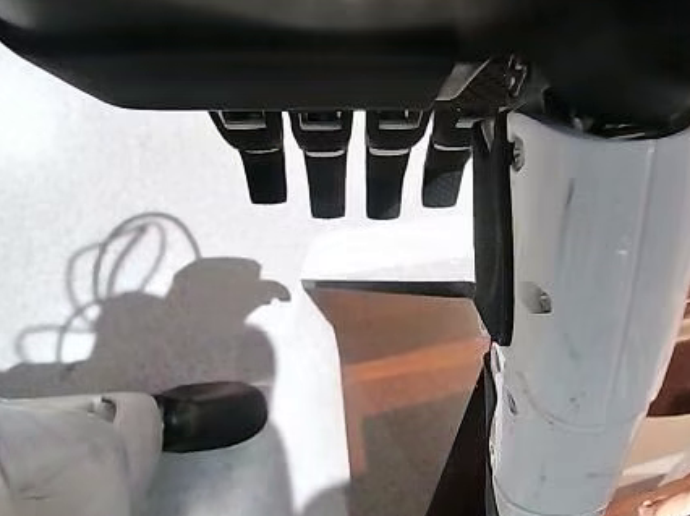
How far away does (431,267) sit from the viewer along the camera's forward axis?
0.648 metres

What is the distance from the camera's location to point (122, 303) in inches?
21.00

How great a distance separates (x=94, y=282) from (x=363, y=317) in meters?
0.284

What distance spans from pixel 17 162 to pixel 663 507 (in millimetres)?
592

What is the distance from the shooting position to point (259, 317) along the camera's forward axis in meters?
0.571

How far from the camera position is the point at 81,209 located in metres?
0.541

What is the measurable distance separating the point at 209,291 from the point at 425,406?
274 mm

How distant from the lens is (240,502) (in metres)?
0.530

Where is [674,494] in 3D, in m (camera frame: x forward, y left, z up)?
(0.209, -0.133, -0.095)

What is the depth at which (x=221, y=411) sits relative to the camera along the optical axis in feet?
1.702

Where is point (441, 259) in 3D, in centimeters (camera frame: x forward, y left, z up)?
(65.4, -12.1, -0.2)

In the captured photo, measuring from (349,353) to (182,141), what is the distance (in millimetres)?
302

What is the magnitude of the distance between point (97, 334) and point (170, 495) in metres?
0.172

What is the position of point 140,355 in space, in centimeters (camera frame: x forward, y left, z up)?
(52.9, 20.4, -9.7)

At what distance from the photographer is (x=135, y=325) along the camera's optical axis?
0.533 m

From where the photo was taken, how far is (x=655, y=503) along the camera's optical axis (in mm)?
207

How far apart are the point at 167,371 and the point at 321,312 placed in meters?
0.170

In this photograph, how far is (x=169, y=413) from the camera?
0.496 metres
